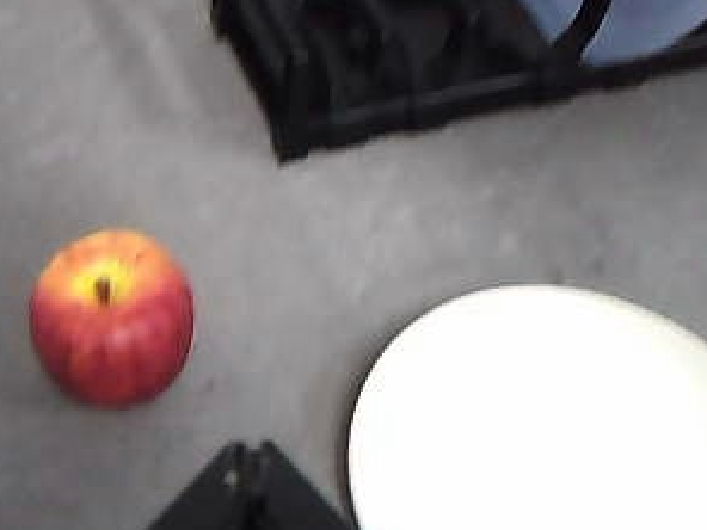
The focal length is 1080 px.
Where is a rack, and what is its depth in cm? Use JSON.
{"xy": [400, 70], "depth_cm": 60.5}
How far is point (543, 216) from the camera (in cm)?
58.6
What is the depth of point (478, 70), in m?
0.628
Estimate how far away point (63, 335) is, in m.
0.450
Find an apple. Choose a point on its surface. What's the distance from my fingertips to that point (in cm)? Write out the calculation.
Where the fingertips would meet: at (248, 477), depth: about 13.3 cm
Apple: at (108, 316), depth: about 45.0 cm
Forward = object depth - fingertip depth = 45.0 - 13.3 = 31.7 cm
Right of the fingertips: about -5.8 cm
Down from the fingertips: about -0.3 cm
Total distance = sqrt(forward^2 + right^2 + down^2) = sqrt(31.7^2 + (-5.8)^2 + (-0.3)^2) = 32.2 cm
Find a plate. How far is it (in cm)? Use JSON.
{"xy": [588, 485], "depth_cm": 48.2}
